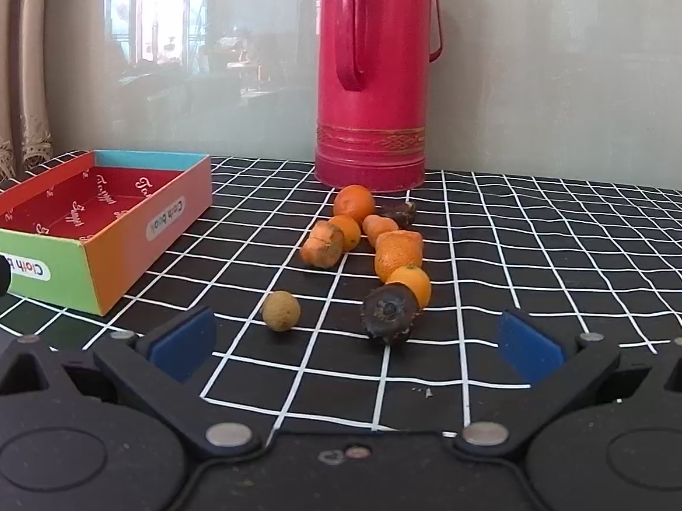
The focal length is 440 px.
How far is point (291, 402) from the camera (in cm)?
20.2
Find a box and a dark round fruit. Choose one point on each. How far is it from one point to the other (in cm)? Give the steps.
Box: at (108, 192), depth ≈ 46.1 cm
Dark round fruit: at (390, 307), depth ≈ 24.8 cm
Gap in the image plane ≈ 33.0 cm
Depth gap = 46.1 - 24.8 = 21.3 cm
Distance = sqrt(gap in the image plane^2 + depth gap^2) = sqrt(33.0^2 + 21.3^2) = 39.3 cm
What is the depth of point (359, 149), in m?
0.507
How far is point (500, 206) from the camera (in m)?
0.484
